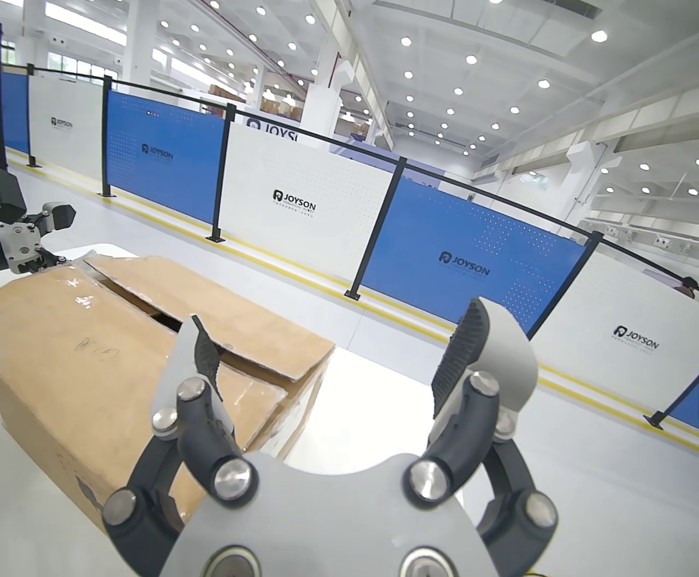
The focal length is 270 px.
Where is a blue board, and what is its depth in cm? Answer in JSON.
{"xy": [443, 251], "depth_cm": 208.7}
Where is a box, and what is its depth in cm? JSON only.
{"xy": [86, 341], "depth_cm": 23.4}
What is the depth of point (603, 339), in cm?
194.3
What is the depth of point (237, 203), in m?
2.422
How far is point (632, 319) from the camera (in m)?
1.835
